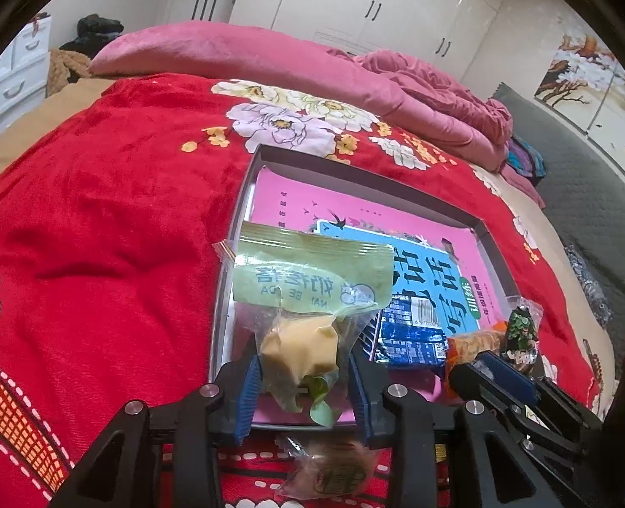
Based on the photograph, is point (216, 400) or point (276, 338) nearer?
point (216, 400)

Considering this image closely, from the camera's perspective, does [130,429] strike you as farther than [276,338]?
No

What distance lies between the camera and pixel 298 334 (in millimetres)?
96

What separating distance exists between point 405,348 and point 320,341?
7.5 centimetres

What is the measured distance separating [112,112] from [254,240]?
32.3 cm

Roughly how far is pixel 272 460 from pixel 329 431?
0.036 m

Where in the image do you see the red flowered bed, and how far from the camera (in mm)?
[100, 237], 140 mm

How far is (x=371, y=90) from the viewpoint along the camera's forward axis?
0.522m

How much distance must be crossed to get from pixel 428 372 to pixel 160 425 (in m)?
0.163

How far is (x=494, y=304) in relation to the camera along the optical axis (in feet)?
0.791

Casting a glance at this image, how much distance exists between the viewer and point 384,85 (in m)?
0.544

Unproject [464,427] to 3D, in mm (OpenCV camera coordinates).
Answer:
(44, 48, 53)

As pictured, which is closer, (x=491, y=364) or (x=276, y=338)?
(x=276, y=338)

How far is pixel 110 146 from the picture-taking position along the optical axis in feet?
0.636

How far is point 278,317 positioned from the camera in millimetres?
102

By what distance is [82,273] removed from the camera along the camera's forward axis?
0.416ft

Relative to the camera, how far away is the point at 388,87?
0.545 m

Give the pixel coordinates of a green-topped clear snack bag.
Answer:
(299, 322)

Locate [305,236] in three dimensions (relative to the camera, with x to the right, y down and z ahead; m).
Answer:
(-0.003, -0.009, 0.125)
